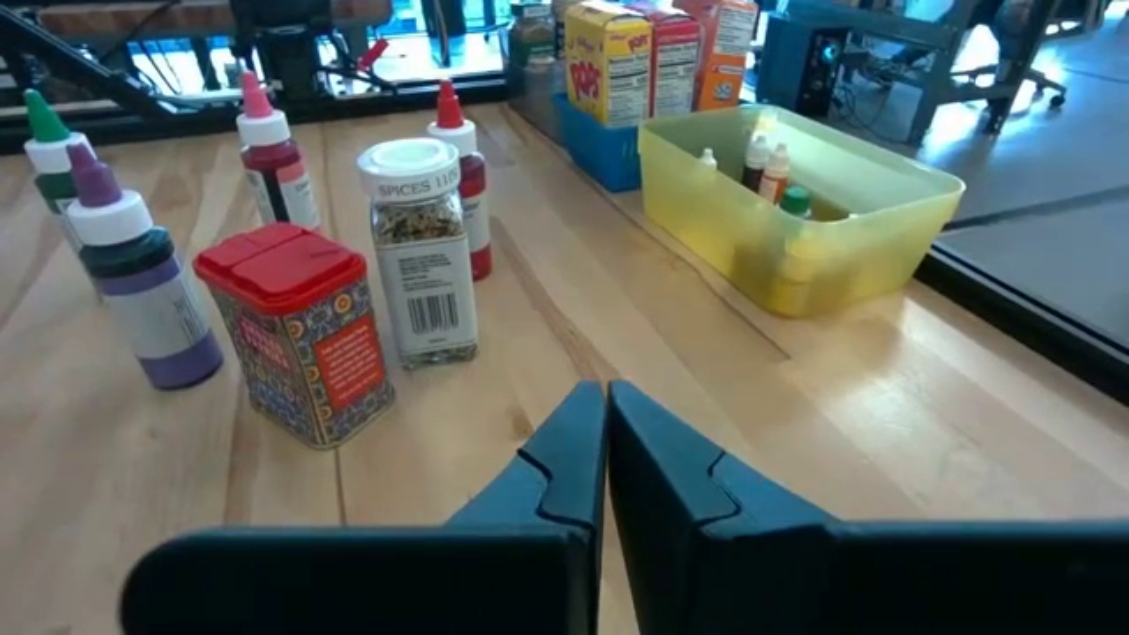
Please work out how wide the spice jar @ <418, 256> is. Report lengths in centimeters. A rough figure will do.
4 cm.
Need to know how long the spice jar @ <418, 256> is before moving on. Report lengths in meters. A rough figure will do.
0.11 m.
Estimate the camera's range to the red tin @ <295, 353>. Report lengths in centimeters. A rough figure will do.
22 cm.
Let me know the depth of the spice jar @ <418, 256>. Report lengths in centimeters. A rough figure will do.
26 cm.
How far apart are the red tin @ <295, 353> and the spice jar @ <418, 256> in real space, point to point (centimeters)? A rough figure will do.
7 cm.
